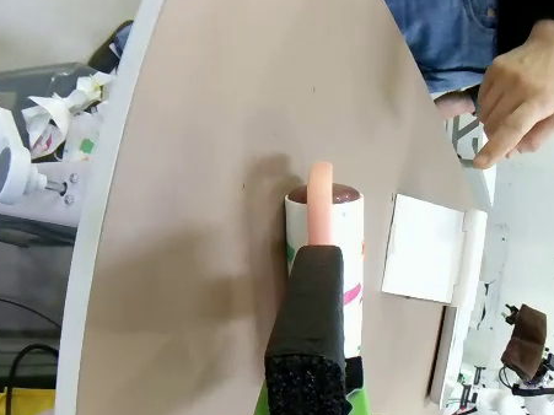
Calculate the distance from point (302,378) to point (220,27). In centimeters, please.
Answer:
16.5 centimeters or so.
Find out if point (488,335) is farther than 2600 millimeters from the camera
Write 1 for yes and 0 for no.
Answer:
1
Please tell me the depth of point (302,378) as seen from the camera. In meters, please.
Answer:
Close to 0.097 meters.
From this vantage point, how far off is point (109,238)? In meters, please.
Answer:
I'd estimate 0.157 meters.
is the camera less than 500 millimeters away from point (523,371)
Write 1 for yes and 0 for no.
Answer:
0
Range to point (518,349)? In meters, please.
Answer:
Close to 0.837 meters.
